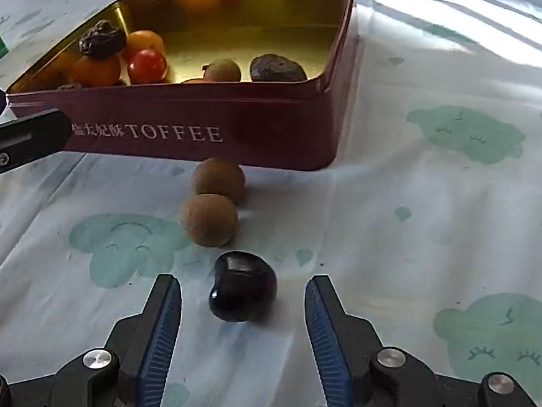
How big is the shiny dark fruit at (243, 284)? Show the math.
Physical size: about 2.6 cm
Endpoints: (238, 322), (249, 253)
Size in pixels = sqrt((249 - 238)^2 + (322 - 253)^2) = 70 px
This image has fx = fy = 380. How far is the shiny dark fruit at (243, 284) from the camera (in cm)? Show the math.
Distance = focal length * physical size / size in pixels = 380 * 2.6 / 70 = 14.1 cm
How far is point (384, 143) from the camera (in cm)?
19.5
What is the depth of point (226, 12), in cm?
32.6
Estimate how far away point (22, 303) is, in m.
0.17
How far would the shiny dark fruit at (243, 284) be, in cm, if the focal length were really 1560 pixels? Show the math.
Distance = focal length * physical size / size in pixels = 1560 * 2.6 / 70 = 57.9 cm
